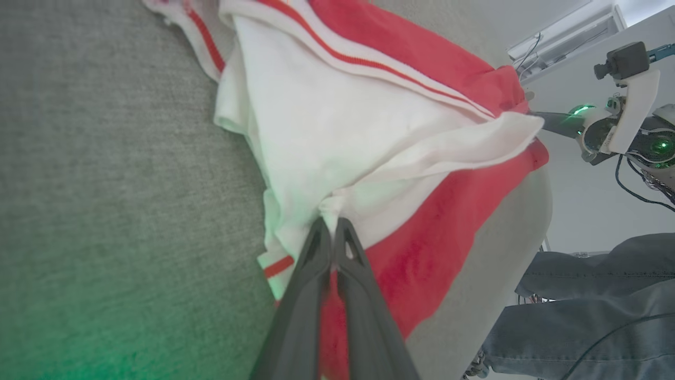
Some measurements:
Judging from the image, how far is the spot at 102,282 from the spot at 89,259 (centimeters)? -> 0.7 centimeters
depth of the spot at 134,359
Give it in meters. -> 0.067 meters
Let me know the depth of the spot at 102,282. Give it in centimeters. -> 6.7 centimeters
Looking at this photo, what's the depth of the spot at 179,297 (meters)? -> 0.076 meters
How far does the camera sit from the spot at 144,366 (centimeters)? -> 6.8 centimeters
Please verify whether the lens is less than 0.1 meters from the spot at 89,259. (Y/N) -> Y
